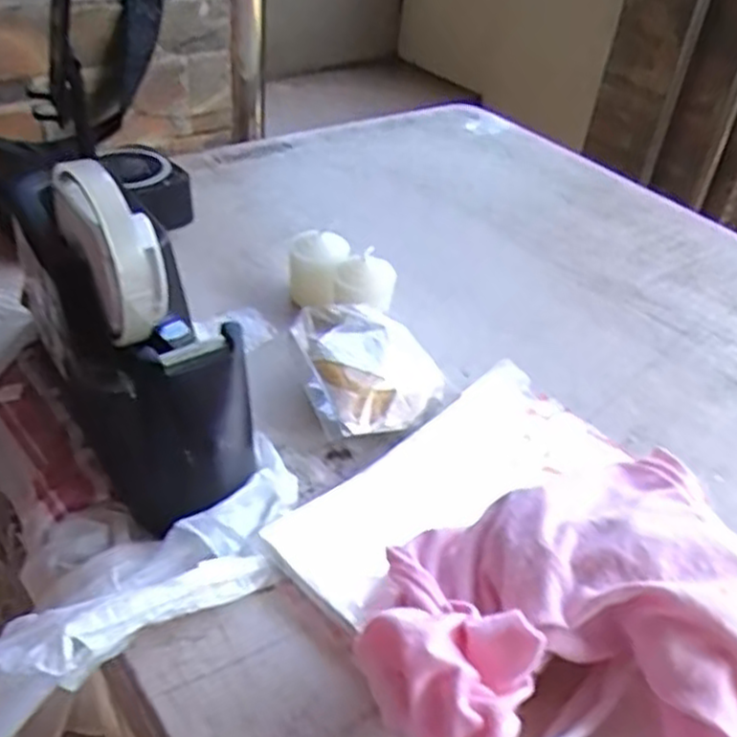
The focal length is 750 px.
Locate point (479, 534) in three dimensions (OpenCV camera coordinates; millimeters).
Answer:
(46, 69, 314)

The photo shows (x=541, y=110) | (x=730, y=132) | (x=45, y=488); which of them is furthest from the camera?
(x=541, y=110)

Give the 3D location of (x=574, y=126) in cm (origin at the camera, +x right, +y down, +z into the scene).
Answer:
(59.6, -69.9, 218.1)

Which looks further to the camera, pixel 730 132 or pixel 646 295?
pixel 730 132

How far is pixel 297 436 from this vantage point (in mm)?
410

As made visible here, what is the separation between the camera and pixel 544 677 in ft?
1.00

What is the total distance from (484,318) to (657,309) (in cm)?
13.1

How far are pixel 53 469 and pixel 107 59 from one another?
37.5cm

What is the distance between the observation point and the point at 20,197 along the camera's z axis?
15.75 inches

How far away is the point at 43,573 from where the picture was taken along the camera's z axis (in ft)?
1.13

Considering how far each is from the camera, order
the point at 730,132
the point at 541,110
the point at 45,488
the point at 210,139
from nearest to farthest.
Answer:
1. the point at 45,488
2. the point at 210,139
3. the point at 730,132
4. the point at 541,110

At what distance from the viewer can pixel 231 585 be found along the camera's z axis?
0.32 metres

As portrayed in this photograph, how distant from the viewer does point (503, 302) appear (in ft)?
1.73

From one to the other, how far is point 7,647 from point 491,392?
257mm

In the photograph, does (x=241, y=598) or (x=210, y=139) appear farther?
(x=210, y=139)

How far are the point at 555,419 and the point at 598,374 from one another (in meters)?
0.08

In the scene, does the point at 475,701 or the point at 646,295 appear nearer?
the point at 475,701

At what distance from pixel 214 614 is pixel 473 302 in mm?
286

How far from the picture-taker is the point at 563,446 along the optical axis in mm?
396

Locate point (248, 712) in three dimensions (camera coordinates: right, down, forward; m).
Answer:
(-0.046, 0.133, 0.292)

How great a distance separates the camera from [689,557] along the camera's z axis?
28.7 centimetres

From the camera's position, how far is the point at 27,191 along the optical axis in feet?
1.30

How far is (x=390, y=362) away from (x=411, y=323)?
8.1 centimetres
